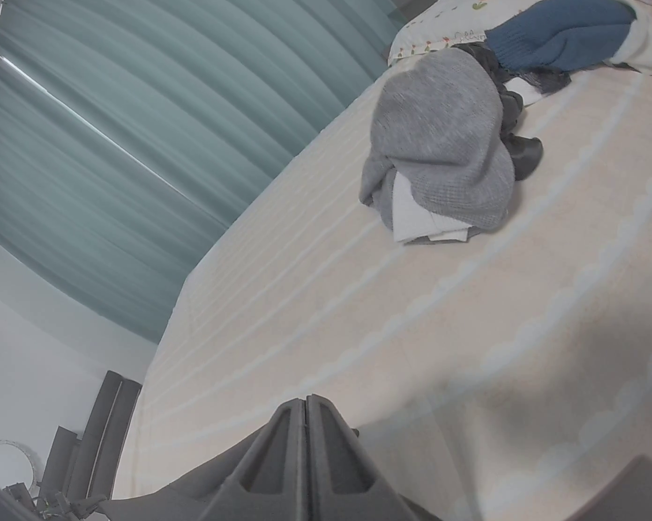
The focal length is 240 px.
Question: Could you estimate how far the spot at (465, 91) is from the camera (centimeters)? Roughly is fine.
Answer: The estimated depth of the spot at (465, 91) from the camera is 18 cm.

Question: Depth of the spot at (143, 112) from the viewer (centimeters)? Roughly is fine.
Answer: Measured from the camera, the spot at (143, 112) is 93 cm away.

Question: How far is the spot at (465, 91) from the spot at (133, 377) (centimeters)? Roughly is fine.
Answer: The estimated distance from the spot at (133, 377) to the spot at (465, 91) is 273 cm.

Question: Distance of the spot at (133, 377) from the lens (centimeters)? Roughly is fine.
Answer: The spot at (133, 377) lies at roughly 169 cm from the camera.

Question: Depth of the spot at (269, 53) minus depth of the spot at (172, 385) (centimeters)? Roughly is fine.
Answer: Along the optical axis, the spot at (269, 53) lies beyond the spot at (172, 385) by 43 cm.

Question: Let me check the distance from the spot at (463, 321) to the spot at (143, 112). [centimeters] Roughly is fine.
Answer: The real-world distance between the spot at (463, 321) and the spot at (143, 112) is approximately 151 cm.

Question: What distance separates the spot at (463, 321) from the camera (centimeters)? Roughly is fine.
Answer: The camera's distance to the spot at (463, 321) comes out to 18 cm.

